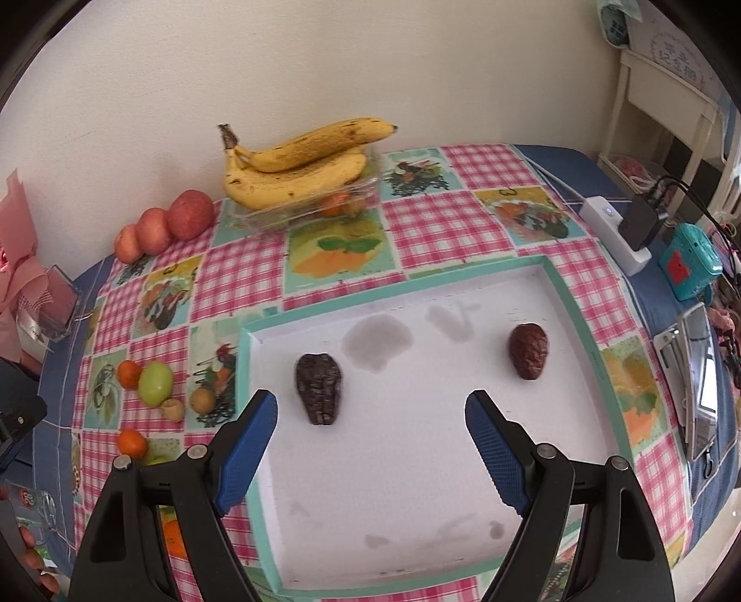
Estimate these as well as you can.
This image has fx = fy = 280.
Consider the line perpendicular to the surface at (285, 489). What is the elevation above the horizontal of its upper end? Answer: About 87 degrees
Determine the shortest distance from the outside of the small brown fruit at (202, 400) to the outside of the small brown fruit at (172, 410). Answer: About 2.1 centimetres
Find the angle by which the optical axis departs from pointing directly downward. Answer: About 36 degrees
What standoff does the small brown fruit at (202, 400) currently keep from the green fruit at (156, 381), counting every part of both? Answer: About 4.0 centimetres
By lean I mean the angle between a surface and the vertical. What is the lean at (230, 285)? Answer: About 90 degrees
